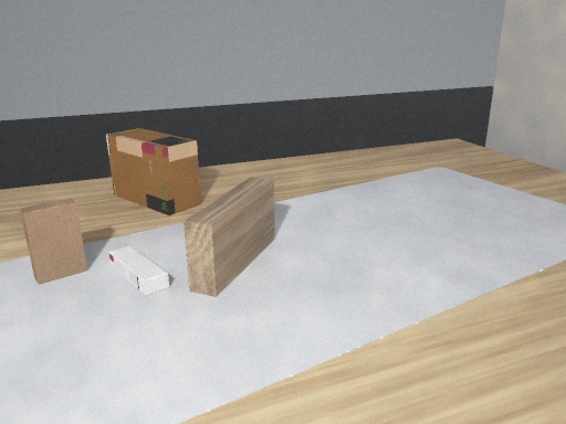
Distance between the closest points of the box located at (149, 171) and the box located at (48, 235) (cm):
11.2
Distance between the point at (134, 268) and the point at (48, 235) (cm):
6.5
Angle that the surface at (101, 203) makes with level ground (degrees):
0
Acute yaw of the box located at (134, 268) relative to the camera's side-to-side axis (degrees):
50
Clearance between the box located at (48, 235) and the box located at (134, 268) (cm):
1.7
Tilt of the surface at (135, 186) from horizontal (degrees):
90
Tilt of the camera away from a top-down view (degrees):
69
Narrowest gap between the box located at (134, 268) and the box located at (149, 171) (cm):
9.3
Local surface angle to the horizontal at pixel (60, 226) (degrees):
90
